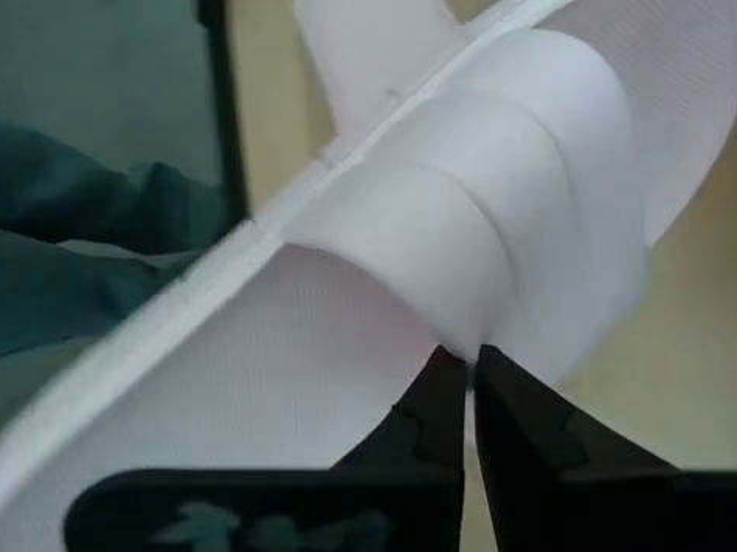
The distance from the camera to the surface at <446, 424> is 0.068 meters.
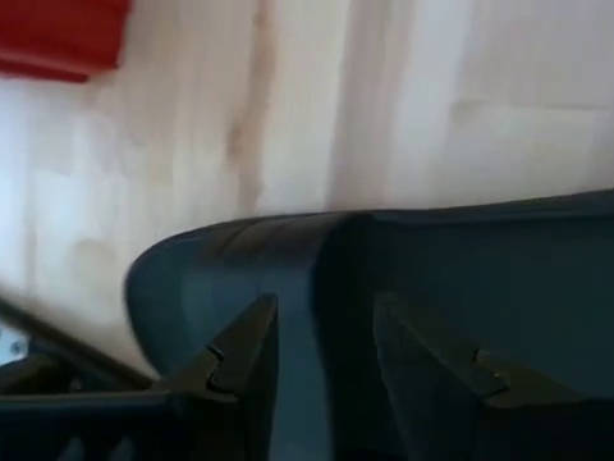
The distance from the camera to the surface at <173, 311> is 0.193 meters.
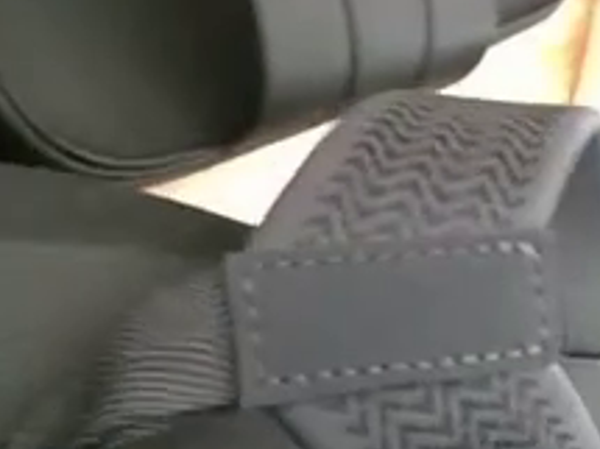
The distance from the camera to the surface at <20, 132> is 0.174 meters.
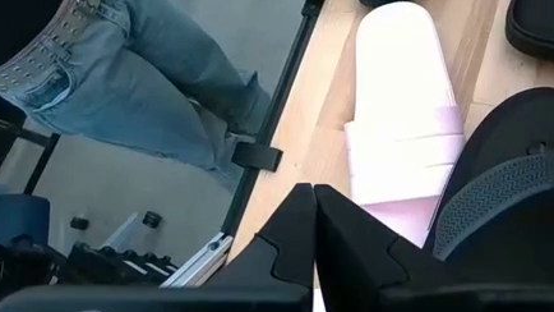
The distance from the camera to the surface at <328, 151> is 0.422 meters.
